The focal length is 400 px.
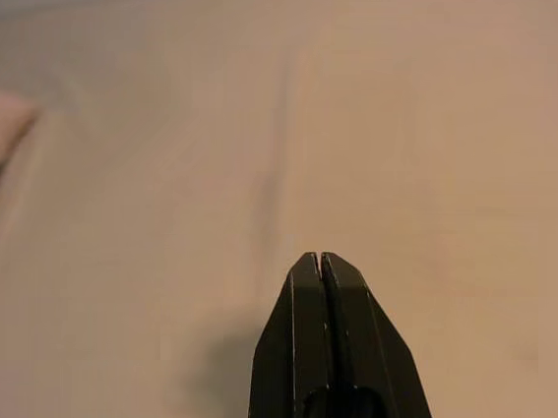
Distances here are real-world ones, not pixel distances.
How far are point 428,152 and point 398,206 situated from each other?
0.083 metres

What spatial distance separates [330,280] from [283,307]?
1.2cm

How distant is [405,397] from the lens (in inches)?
2.53

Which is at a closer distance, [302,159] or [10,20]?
[302,159]

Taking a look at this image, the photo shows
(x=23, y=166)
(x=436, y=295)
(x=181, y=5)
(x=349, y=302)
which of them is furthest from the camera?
(x=181, y=5)

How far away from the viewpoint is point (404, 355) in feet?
0.233

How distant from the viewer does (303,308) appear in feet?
0.263

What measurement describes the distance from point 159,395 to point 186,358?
0.035 m

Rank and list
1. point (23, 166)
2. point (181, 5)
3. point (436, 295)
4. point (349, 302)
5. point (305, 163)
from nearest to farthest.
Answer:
point (349, 302) < point (436, 295) < point (305, 163) < point (23, 166) < point (181, 5)

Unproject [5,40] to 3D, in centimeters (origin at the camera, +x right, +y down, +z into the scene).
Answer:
(-55.7, -34.2, 83.7)

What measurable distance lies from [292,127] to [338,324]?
0.413 metres

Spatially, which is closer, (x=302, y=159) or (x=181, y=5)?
(x=302, y=159)

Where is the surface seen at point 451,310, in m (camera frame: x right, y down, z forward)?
(0.140, 0.083, 0.324)

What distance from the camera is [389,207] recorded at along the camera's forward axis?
0.390 m

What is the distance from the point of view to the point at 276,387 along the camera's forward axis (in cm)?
6.7

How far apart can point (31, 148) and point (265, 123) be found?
33.1cm

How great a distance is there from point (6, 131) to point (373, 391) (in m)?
0.690

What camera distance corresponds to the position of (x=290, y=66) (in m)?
0.555

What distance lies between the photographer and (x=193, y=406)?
1.013 feet

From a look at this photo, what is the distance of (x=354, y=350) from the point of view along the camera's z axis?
6.9cm

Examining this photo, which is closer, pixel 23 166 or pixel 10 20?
pixel 23 166

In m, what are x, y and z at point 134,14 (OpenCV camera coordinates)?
(-0.291, -0.392, 0.819)

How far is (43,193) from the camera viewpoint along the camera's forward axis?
49.7 centimetres
